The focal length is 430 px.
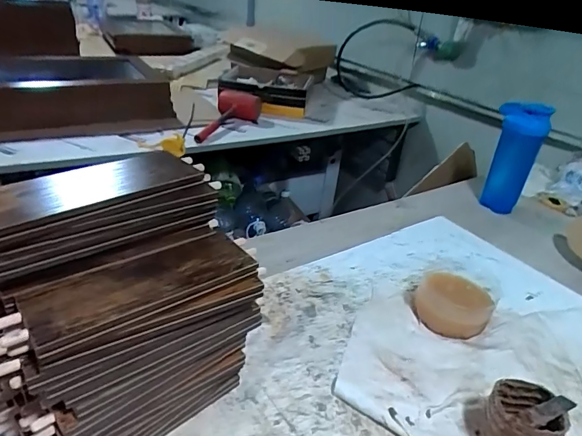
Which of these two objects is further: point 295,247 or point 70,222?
point 295,247

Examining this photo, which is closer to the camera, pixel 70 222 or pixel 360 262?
pixel 70 222

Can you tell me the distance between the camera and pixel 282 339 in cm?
57.3

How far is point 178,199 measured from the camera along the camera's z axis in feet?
1.27

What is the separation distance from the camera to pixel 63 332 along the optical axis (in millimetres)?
306

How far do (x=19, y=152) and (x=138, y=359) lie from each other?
0.99m

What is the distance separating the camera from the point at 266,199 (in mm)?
1699

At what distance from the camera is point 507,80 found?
1.34m

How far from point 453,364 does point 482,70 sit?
110.6 cm

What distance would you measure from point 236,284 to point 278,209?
3.988 ft

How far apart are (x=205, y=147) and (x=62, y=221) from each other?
1.01m

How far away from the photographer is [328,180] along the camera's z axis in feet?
6.24

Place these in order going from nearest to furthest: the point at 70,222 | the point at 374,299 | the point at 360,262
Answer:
the point at 70,222 < the point at 374,299 < the point at 360,262

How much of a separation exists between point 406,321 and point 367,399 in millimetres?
154

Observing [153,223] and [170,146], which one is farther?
[170,146]

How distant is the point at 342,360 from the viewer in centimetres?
54.9

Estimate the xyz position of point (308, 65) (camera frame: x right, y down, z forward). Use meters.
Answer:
(0.065, -0.563, 1.593)

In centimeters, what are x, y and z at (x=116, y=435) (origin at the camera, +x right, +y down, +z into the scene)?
(-15.5, 19.3, 38.2)

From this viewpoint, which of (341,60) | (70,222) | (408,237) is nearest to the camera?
(70,222)

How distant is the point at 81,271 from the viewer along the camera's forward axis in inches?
13.98

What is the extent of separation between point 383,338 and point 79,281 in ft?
1.29

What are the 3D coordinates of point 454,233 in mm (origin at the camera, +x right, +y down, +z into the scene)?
(321, 30, 846)

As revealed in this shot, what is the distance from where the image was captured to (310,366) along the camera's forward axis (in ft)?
1.75
